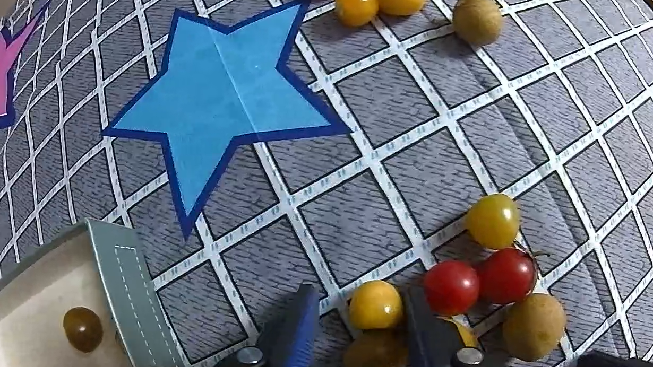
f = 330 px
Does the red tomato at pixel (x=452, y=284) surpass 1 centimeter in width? yes
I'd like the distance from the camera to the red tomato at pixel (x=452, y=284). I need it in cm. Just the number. 11.2
